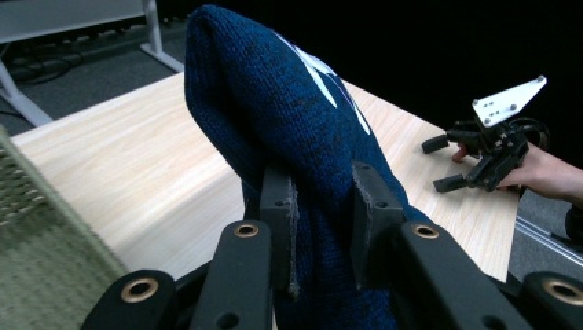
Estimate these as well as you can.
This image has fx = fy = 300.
[request] Tell me the distance from the viewpoint to the spot at x=235, y=252. Use a full sentence.
[reply] The spot at x=235, y=252 has a depth from the camera of 0.062 metres.
[request] Note to self: check how much farther the spot at x=191, y=200 is from the camera than the spot at x=43, y=288. Use a full sentence.
[reply] From the camera, the spot at x=191, y=200 is more distant than the spot at x=43, y=288 by 0.098 metres.
[request] The spot at x=161, y=50 vs the spot at x=509, y=74: how much deeper into the scene is the first? Use a full sentence.
[reply] The depth gap between the spot at x=509, y=74 and the farther spot at x=161, y=50 is 1.132 metres.
[request] Which lies at the greater depth: the spot at x=289, y=179 or the spot at x=51, y=217? Use a full sentence.
[reply] Between the spot at x=289, y=179 and the spot at x=51, y=217, the more distant from the lens is the spot at x=51, y=217.
[request] For the log: distance between the spot at x=289, y=179 and the spot at x=51, y=217? Use a full sentence.
[reply] Measured point to point, the spot at x=289, y=179 and the spot at x=51, y=217 are 0.342 metres apart.
[request] What is the direct line distance between the spot at x=235, y=252 and the spot at x=43, y=288? Use a full sentence.
[reply] The straight-line distance between the spot at x=235, y=252 and the spot at x=43, y=288 is 0.311 metres.
[request] Estimate the real-world distance between the spot at x=161, y=50 and the spot at x=509, y=74. Use a full sentence.
[reply] The distance separating the spot at x=161, y=50 and the spot at x=509, y=74 is roughly 1.808 metres.
